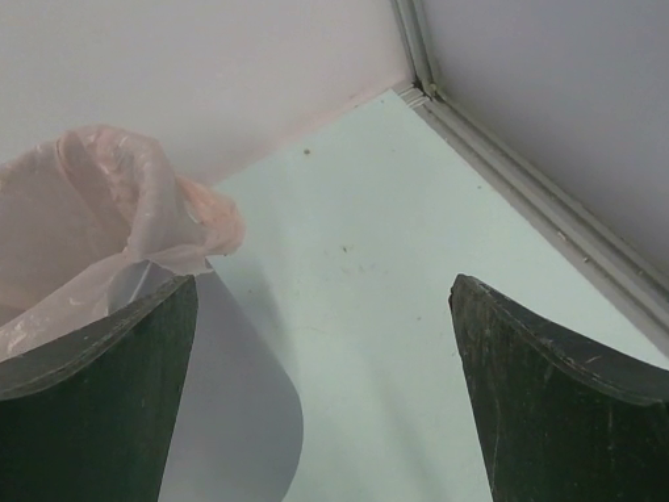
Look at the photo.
(1) What depth would a depth sensor at the camera report for point (192, 21)? In centimeters, please. Roughly is fine.
Solution: 61
(2) What is the true 3D distance from point (387, 8) to point (580, 195)? In centimeters, please. Roughly is fine.
Solution: 36
(3) How far back from the lens is point (514, 129)? In centimeters, please. Roughly is fine.
Solution: 60
(4) Which of point (70, 493) and point (387, 8) is the camera farther from?
Solution: point (387, 8)
(5) What's the straight distance from point (70, 493) over to point (529, 371)? In centimeters, please. Roughly is fine.
Solution: 8
(6) If I'm looking through this camera, how far away is point (580, 195)? In centimeters, please. Roughly is fine.
Solution: 53
(7) Are the camera and point (529, 371) separated by more than 4 centimetres? Return a boolean.
Solution: true
